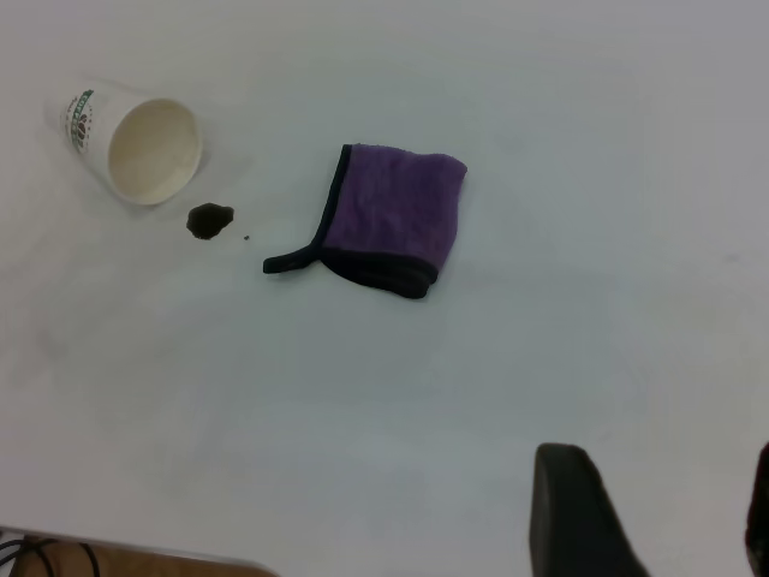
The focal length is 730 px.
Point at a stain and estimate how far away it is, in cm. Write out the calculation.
Location: (208, 221)
Opposite edges: (186, 221), (231, 221)
Apparent span = 231 - 186 = 45 px
True span ≈ 3.8 cm
Distance = focal length * true span / apparent span = 730 * 3.8 / 45 = 61.6 cm
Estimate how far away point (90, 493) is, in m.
0.501
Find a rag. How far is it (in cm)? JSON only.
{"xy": [392, 219], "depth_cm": 57.8}
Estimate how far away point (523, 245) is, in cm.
57.8
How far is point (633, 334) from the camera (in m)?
0.532
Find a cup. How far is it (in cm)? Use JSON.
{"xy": [132, 146], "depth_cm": 60.2}
